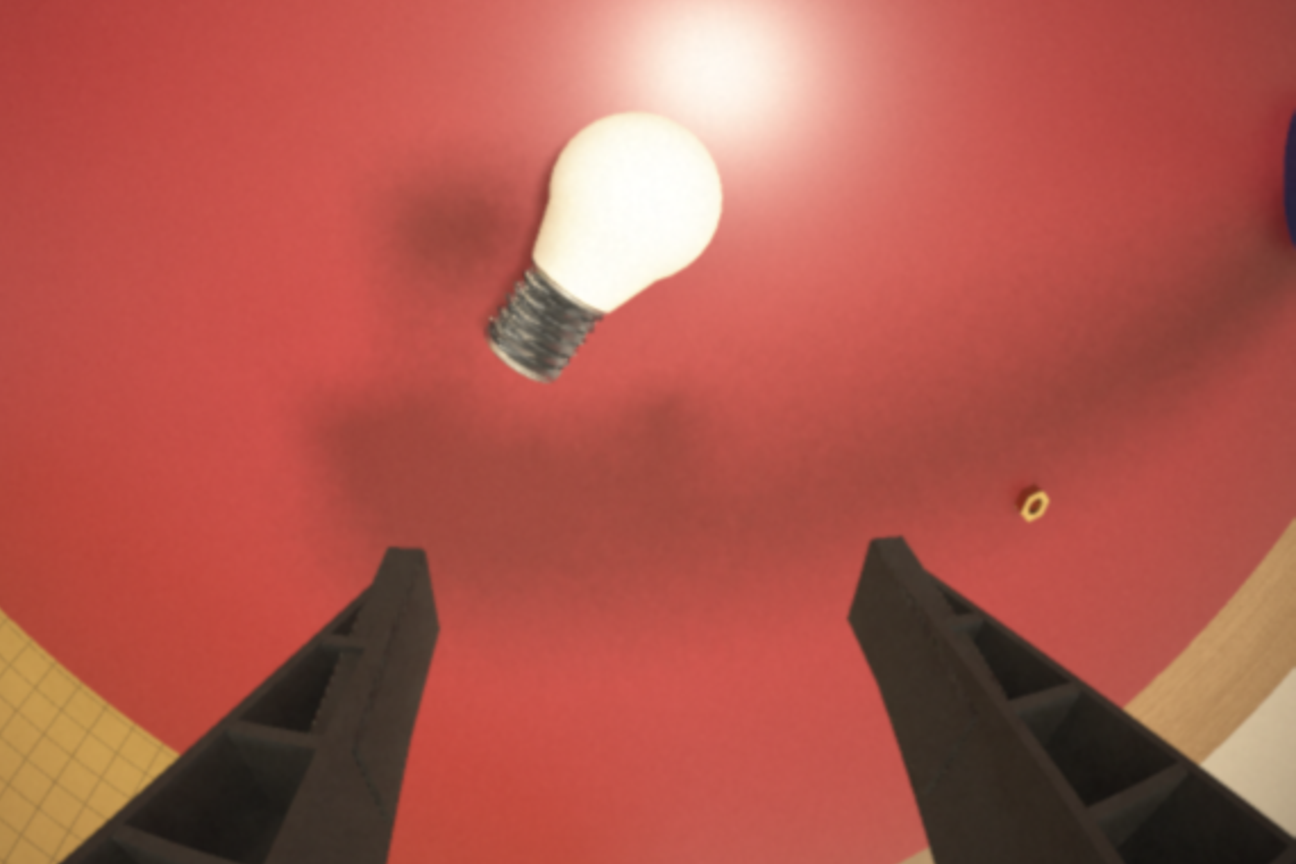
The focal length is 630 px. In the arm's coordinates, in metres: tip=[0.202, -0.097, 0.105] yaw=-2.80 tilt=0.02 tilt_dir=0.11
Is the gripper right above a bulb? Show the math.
Bulb: pixel (607, 236)
Where the gripper would land: (625, 350)
Gap right in the picture: about -0.006 m
Gap up in the picture: about 0.043 m
Picture right, in the arm's axes = (cos(yaw), sin(yaw)) = (cos(-2.80), sin(-2.80)) = (-0.942, -0.335)
Picture up, in the arm's axes = (-sin(yaw), cos(yaw)) = (0.335, -0.942)
Move = gap right * picture right + gap up * picture up = -0.006 * (-0.942, -0.335) + 0.043 * (0.335, -0.942) = (0.020, -0.038) m
Goal = tip + move = (0.202, -0.097) + (0.020, -0.038) = (0.222, -0.135) m
Distance to move = sqrt(0.020^2 + (-0.038)^2) = 0.043 m
Lined up (within 0.02 m)? 0.043 >= 0.02, so no
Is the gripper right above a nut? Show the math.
Nut: pixel (1031, 502)
Where the gripper would land: (625, 350)
Gap right in the picture: about 0.178 m
Gap up in the picture: about -0.066 m
Picture right, in the arm's axes = (cos(yaw), sin(yaw)) = (cos(-2.80), sin(-2.80)) = (-0.942, -0.335)
Picture up, in the arm's axes = (-sin(yaw), cos(yaw)) = (0.335, -0.942)
Move = gap right * picture right + gap up * picture up = 0.178 * (-0.942, -0.335) + (-0.066) * (0.335, -0.942) = (-0.190, 0.003) m
Goal = tip + move = (0.202, -0.097) + (-0.190, 0.003) = (0.012, -0.094) m
Distance to move = sqrt((-0.190)^2 + 0.003^2) = 0.190 m
Lined up (within 0.02 m)? 0.190 >= 0.02, so no
